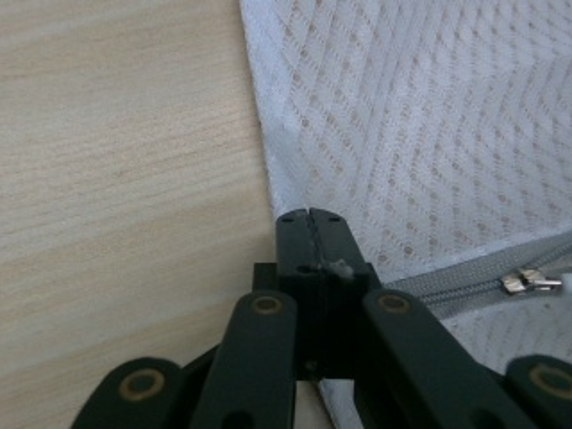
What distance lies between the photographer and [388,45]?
0.124m

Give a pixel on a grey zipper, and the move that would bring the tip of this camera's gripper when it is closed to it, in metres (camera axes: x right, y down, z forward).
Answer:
(471,277), offset (0.043, 0.010, -0.008)

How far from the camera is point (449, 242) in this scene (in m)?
0.107

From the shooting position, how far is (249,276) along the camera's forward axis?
115 millimetres

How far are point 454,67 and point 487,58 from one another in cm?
1.3

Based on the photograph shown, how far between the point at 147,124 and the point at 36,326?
0.062m

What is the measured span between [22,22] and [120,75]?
0.100ft

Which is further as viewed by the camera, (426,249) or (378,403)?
(426,249)

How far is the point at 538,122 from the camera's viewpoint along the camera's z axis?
0.447ft

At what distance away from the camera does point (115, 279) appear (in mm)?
106

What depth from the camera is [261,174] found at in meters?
0.115

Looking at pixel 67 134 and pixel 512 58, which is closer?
pixel 67 134

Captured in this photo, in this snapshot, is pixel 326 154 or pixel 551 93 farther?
pixel 551 93

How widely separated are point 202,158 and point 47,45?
0.177 ft

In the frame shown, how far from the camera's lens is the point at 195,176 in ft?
0.364

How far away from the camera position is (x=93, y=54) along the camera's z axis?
0.109m

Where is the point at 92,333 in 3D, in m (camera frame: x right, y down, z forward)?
(-0.053, 0.033, 0.105)

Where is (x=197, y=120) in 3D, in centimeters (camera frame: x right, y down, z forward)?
(-2.6, -2.7, 11.2)
